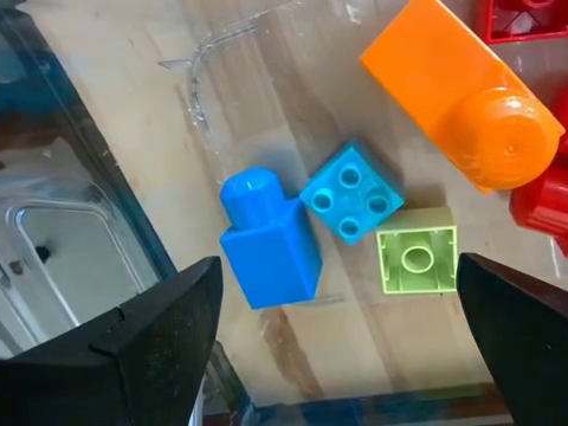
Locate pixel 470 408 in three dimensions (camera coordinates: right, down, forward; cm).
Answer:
(10.6, 11.1, 21.0)

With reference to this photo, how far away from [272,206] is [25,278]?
20.0 centimetres

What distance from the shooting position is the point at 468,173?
11.2cm

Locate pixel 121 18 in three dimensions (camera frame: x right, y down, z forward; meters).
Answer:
(-0.072, -0.086, 0.175)

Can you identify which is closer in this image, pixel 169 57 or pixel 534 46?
pixel 534 46

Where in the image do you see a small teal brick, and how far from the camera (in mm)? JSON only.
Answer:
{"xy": [349, 194], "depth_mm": 158}

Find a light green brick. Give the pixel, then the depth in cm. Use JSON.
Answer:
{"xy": [418, 257], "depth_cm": 16.4}

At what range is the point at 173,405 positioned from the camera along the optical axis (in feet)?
0.256

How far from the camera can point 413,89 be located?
123 mm

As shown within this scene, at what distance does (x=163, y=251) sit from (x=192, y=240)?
21mm

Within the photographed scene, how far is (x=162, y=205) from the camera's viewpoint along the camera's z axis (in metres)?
0.213

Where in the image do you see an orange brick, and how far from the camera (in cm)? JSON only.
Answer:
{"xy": [464, 96], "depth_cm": 11.4}

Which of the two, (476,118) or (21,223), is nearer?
(476,118)

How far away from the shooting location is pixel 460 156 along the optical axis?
4.41 inches

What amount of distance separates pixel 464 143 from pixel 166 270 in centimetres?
18.1

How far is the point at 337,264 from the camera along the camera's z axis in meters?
0.201

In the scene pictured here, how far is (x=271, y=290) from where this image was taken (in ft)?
0.579

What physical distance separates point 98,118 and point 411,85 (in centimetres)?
15.5

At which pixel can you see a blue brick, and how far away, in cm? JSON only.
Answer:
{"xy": [268, 241], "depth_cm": 16.6}

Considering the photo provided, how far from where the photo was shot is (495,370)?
0.087 metres

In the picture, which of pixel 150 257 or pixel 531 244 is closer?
pixel 531 244
